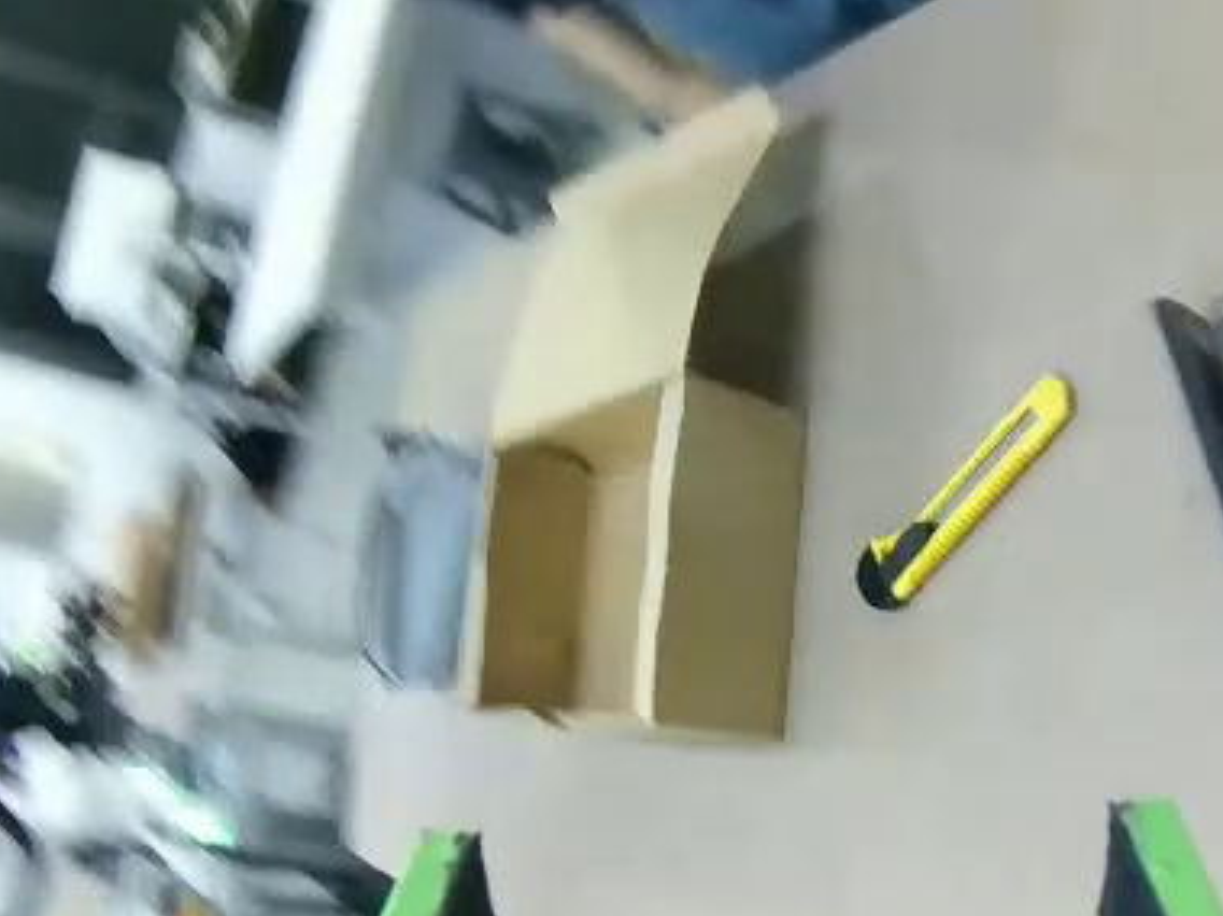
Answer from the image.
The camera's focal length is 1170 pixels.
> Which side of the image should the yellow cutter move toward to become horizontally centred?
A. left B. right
A
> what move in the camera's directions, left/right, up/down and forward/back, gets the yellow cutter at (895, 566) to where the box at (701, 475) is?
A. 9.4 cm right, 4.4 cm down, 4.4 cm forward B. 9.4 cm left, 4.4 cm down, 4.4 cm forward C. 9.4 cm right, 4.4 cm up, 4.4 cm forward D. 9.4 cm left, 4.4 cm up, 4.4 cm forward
D
